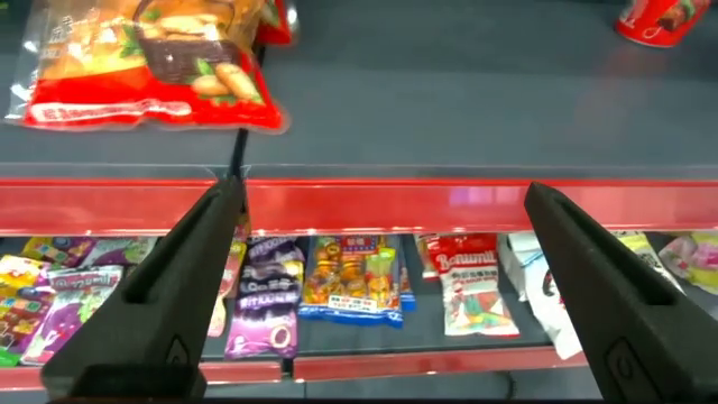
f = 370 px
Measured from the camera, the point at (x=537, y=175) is 10 in away.
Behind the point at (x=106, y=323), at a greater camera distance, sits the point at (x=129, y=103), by 7 in.
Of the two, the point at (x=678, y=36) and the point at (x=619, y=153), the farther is the point at (x=678, y=36).
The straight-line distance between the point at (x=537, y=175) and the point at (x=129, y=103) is 11 in.
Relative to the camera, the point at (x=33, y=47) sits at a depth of 10 in.
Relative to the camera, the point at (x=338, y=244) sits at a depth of 24 in.
